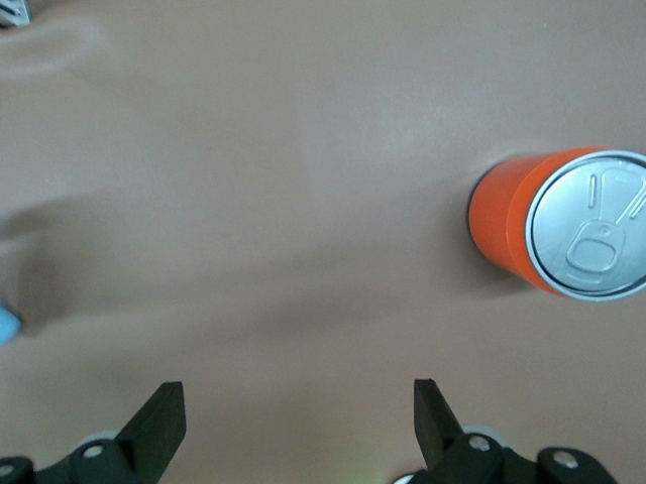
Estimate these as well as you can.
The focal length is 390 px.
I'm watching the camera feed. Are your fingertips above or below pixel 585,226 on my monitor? In the picture, the fingertips are below pixel 585,226.
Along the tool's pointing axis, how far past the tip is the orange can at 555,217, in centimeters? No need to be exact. 26 cm from the fingertips.
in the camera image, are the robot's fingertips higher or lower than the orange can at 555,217 The robot's fingertips are lower in the camera image.
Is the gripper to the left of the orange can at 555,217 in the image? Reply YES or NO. YES
